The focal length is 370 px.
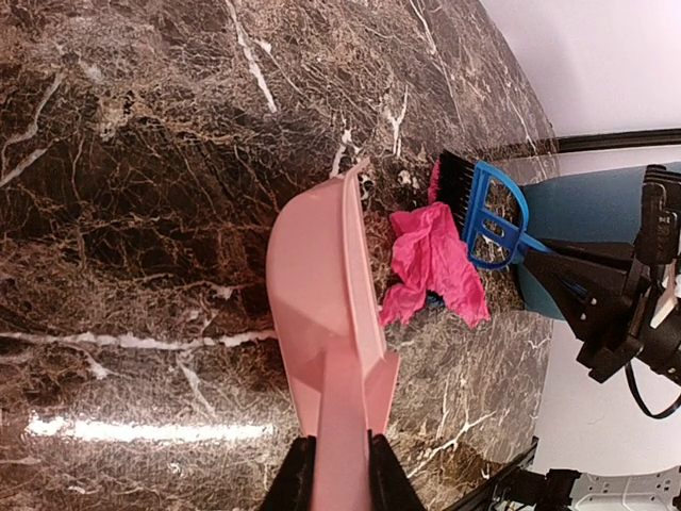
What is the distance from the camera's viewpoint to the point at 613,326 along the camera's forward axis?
18.8 centimetres

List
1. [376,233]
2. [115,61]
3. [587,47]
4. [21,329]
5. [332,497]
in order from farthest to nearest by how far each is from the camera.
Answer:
[587,47]
[376,233]
[115,61]
[21,329]
[332,497]

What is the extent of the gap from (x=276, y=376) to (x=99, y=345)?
9.7 cm

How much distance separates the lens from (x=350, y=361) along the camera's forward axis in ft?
0.38

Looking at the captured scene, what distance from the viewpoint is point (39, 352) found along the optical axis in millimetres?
111

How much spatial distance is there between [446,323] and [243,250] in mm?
217

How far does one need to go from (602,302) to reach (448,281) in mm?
115

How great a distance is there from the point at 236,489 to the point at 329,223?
15.9 cm

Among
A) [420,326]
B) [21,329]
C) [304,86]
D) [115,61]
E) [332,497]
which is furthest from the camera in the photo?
[420,326]

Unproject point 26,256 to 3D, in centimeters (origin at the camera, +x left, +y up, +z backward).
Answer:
(12.0, 0.0, -10.8)

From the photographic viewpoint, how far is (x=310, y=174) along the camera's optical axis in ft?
0.69

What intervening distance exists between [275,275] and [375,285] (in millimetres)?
131

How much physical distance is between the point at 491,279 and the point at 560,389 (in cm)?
51.7

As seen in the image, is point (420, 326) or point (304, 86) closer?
point (304, 86)

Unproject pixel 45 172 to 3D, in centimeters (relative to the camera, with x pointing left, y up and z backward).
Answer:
(11.5, 3.3, -11.3)

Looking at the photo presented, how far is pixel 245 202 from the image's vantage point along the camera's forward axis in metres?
0.18

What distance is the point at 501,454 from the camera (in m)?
0.48

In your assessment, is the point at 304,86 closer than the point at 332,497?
No

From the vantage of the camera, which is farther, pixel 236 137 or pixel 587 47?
pixel 587 47

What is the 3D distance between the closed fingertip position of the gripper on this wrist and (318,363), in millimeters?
40

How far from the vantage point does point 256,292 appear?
18.5cm

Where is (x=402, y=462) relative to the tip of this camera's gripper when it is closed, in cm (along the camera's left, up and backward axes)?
(-6.0, -12.7, -19.1)

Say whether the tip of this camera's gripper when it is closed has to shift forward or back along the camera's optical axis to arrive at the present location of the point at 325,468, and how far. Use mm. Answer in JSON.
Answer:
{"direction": "back", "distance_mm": 20}

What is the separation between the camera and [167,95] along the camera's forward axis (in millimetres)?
148

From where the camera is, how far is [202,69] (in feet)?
0.52

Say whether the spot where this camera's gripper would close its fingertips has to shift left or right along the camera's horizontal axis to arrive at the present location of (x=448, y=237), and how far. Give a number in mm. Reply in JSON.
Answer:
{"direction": "right", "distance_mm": 84}

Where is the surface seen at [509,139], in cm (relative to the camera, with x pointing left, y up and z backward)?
(-25.1, 16.5, -45.8)
